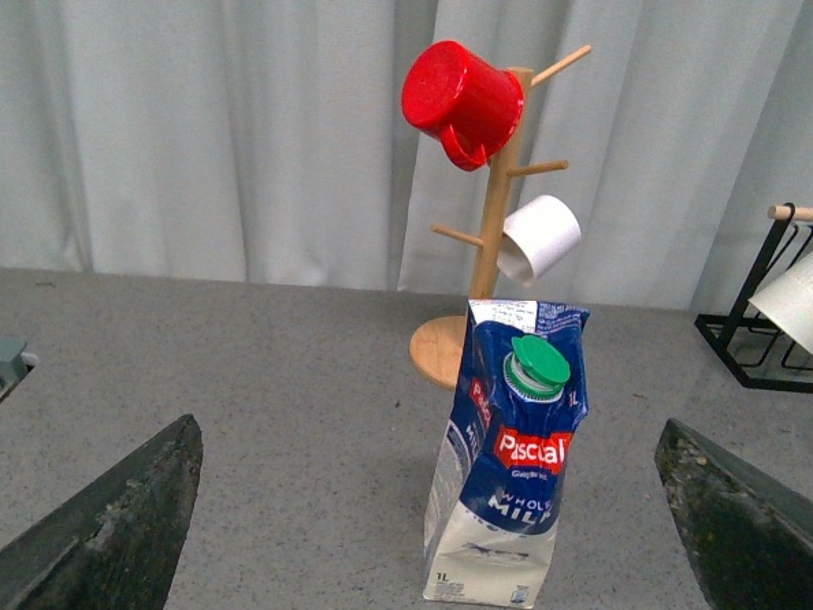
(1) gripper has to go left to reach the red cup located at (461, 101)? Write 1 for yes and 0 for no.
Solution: 0
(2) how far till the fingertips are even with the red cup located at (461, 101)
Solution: 344 millimeters
